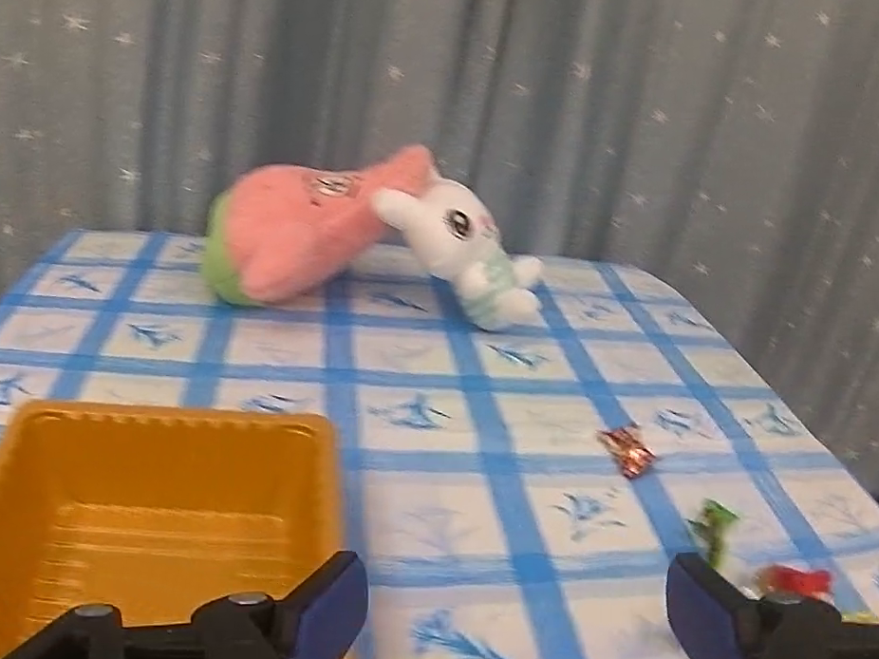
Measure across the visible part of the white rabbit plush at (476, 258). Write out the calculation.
Actual size ≈ 16.6 cm
Edge pixels: (421, 195), (533, 322)
Apparent size = √((533 - 421)² + (322 - 195)²) = 169 px
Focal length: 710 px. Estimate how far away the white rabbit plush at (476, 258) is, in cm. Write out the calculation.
Depth = focal length · actual size / apparent size = 710 · 16.6 / 169 = 69.7 cm
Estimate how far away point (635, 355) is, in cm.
74.1
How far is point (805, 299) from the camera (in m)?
1.220
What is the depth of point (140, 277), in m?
0.685
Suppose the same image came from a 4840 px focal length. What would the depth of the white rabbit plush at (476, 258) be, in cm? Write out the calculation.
Depth = focal length · actual size / apparent size = 4840 · 16.6 / 169 = 475.4 cm
